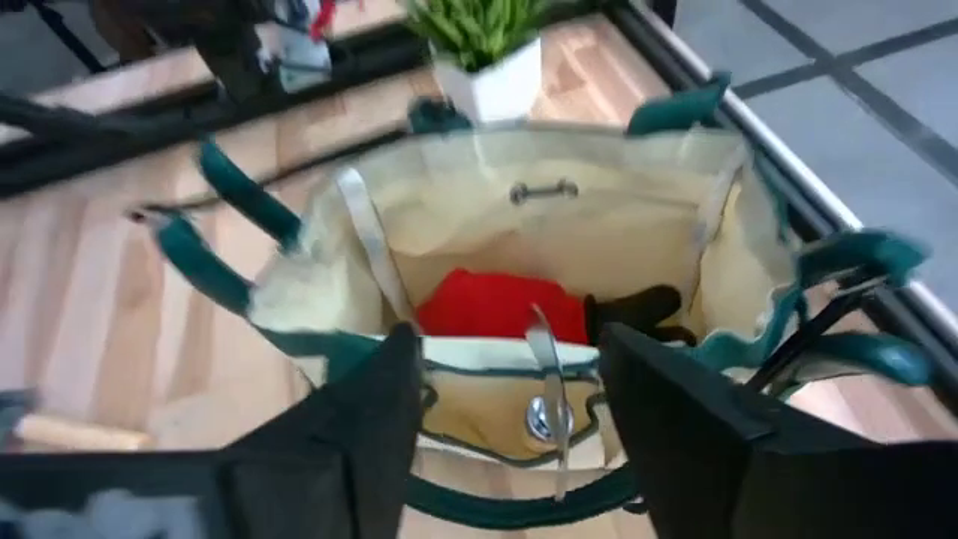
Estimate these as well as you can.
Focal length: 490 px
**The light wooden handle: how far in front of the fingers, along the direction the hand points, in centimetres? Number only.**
16.5

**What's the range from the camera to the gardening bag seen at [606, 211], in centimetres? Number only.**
23.2

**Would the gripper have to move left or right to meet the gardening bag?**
right

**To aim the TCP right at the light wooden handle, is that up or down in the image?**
down

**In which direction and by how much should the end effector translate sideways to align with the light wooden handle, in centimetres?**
left by 30.0

